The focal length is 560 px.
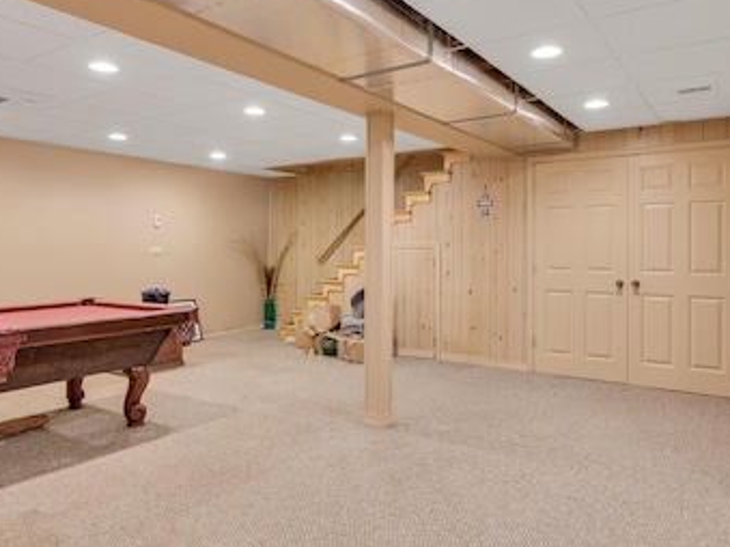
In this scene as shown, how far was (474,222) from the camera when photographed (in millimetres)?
6630

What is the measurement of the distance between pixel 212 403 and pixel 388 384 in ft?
5.29

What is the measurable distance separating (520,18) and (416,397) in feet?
10.9

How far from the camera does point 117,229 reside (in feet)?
24.4

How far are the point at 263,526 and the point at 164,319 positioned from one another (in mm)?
1940

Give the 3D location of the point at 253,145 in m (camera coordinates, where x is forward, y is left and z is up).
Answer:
(6.58, 1.32, 1.52)

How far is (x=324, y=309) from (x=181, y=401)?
2.72m

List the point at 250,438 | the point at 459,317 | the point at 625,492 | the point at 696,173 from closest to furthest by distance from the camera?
1. the point at 625,492
2. the point at 250,438
3. the point at 696,173
4. the point at 459,317

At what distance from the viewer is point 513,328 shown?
6.33 m

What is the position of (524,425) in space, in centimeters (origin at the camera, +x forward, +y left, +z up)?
(431, -121, -114)

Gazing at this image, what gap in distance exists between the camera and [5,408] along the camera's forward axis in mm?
4602

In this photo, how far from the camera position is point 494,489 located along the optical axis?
10.4 ft

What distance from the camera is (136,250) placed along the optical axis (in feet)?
25.2

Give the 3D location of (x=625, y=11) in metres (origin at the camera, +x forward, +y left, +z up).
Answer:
(2.78, -1.31, 1.32)

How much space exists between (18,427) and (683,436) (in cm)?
476

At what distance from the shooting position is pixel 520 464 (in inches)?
139

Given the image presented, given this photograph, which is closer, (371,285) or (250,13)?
(250,13)

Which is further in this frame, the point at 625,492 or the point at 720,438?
the point at 720,438

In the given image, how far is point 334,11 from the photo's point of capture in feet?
7.95

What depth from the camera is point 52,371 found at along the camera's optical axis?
11.9 feet

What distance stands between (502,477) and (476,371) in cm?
290

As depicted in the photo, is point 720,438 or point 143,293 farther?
point 143,293

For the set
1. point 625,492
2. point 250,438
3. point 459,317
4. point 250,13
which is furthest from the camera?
point 459,317
